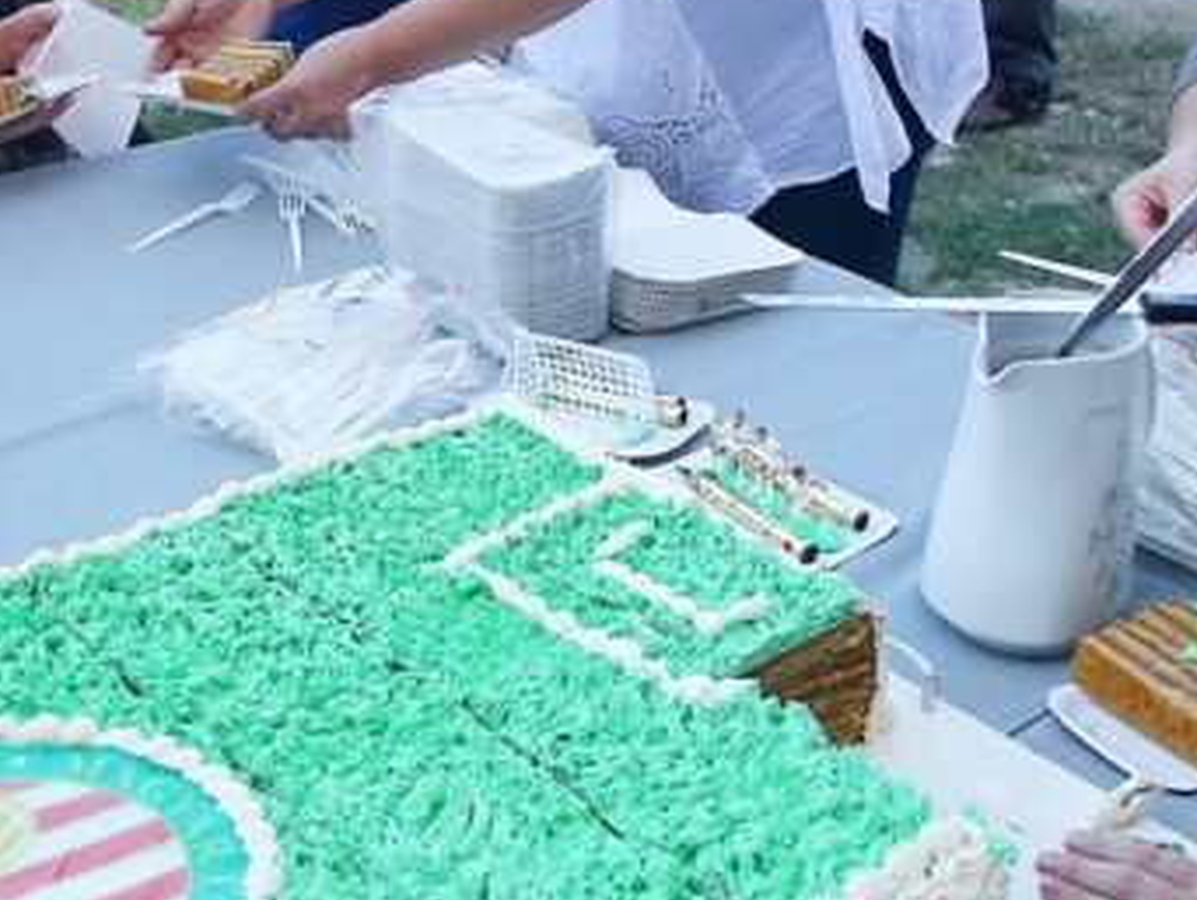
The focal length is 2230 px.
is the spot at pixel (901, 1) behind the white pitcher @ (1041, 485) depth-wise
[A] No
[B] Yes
B
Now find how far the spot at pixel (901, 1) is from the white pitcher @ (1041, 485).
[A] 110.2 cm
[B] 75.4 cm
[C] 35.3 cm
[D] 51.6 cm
B
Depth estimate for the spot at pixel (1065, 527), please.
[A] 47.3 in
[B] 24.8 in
A
